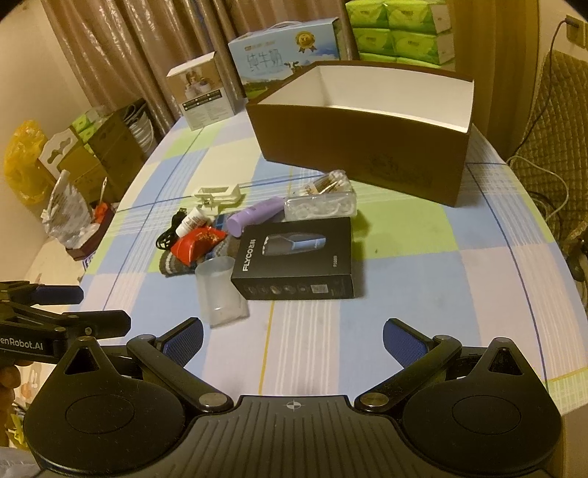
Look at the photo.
Of the two objects, the black FLYCO box at (297, 259) and the brown box at (393, 125), the one with the shorter real length is the black FLYCO box.
The brown box at (393, 125) is placed, relative to the black FLYCO box at (297, 259), to the right in this shot.
Horizontal move in the image needed to bring the purple tube to the brown box at (393, 125): right.
